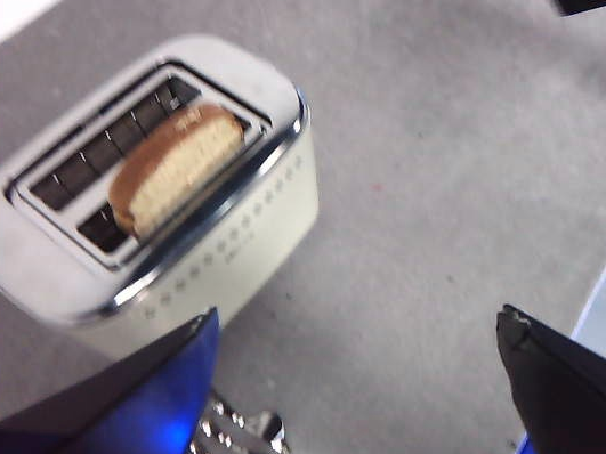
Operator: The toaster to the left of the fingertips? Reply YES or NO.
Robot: YES
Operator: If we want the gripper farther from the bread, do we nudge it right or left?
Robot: right
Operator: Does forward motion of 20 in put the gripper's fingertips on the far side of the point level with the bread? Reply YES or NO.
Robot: YES
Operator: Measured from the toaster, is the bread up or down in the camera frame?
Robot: up
